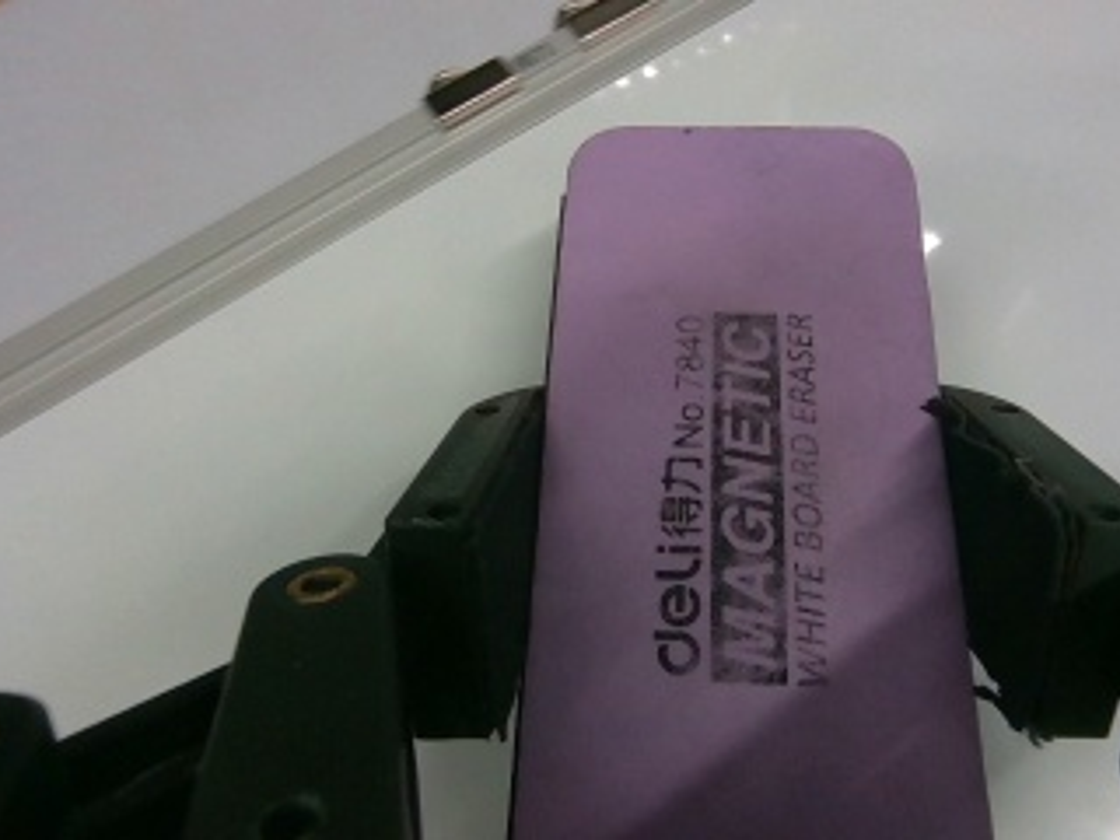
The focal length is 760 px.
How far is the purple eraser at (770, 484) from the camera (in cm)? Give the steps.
True size ≈ 4.4 cm
Endpoints: (544, 484), (943, 484)
Apparent size = 943 − 544 = 399 px
Distance = focal length × true size ÷ apparent size = 760 × 4.4 ÷ 399 = 8.4 cm
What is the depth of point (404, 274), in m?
0.142
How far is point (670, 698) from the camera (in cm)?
7.7
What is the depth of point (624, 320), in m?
0.092
